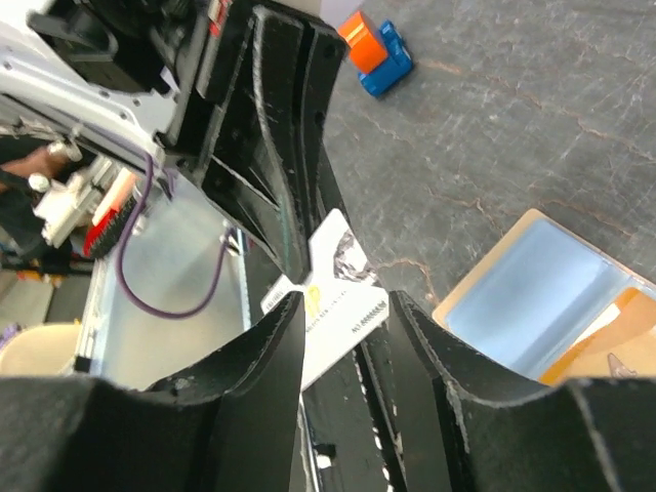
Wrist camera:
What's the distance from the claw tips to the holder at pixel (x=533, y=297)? 0.168 m
